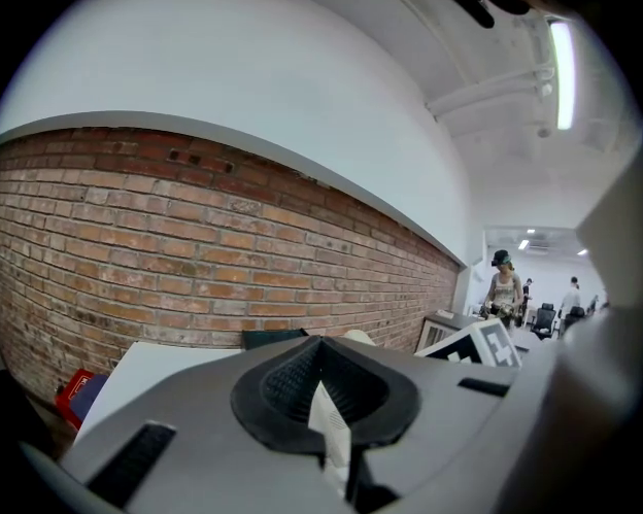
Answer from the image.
**Pixel [337, 189] and the spot at [275, 336]: which of them is farther from the lens?**
pixel [337, 189]

**how far away is pixel [239, 332] from pixel [420, 196]
(Unit: cm)**
118.5 centimetres

**Measure pixel [337, 189] to pixel [437, 245], straight line. (Unit: cm)**
109.8 centimetres

**what's the real distance the spot at [275, 336] to pixel [442, 235]
(Unit: cm)**
137.5 centimetres

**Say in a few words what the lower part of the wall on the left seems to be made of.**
Reddish-brown bricks

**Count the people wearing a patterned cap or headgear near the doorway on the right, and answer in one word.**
One

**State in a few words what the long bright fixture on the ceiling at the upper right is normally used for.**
Lighting the room

